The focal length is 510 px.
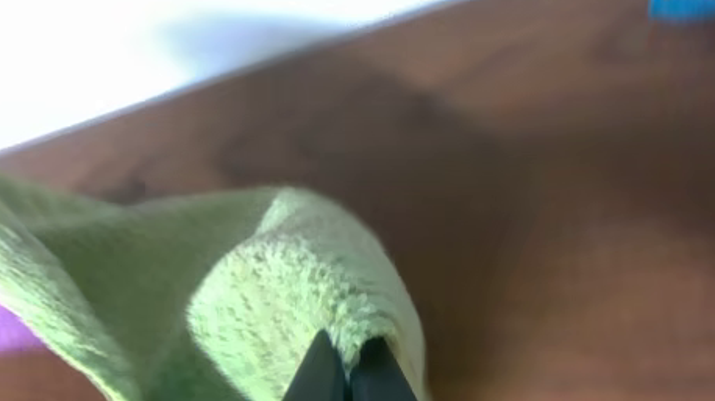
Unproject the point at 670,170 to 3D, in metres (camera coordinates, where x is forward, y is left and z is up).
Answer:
(0.288, -0.176, 0.017)

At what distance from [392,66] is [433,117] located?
0.07 metres

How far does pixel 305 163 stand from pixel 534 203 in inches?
7.29

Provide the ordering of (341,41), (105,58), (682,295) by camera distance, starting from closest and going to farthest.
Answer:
(682,295) < (341,41) < (105,58)

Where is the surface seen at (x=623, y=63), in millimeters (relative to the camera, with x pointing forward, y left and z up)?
(325, -170, 88)

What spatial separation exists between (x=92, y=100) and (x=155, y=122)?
0.12 meters

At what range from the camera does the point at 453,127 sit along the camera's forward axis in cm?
36.4

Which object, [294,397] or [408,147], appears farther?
[408,147]

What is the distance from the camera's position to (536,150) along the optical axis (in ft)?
1.08

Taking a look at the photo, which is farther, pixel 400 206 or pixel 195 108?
pixel 195 108

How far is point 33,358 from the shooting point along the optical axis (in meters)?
0.48

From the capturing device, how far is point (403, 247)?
1.135ft

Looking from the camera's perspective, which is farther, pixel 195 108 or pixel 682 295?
pixel 195 108

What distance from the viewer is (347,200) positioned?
1.253 ft

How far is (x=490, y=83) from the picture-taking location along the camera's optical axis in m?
0.36

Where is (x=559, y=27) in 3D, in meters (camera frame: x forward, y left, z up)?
(0.356, -0.143, 0.123)

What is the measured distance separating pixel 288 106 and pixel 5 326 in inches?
12.26

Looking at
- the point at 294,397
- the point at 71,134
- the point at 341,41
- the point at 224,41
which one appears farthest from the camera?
the point at 71,134

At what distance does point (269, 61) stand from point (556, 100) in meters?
0.28

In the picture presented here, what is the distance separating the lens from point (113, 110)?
0.59 metres

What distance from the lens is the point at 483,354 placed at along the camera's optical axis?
297 millimetres

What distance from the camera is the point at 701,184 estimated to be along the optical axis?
278 millimetres
